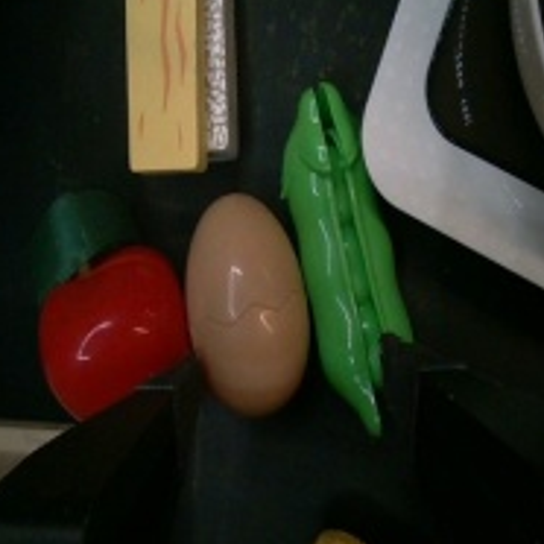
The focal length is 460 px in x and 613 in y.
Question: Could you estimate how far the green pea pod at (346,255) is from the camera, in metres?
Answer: 0.161 metres.

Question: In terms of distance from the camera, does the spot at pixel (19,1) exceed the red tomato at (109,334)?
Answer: Yep.

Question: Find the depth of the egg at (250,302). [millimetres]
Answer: 146 millimetres.

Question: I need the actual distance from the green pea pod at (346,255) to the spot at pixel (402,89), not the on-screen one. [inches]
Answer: About 1.8 inches, straight-line.

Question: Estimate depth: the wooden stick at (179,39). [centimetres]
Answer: The camera is 16.2 centimetres from the wooden stick at (179,39).

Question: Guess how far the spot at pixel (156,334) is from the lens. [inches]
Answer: Maybe 6.2 inches.

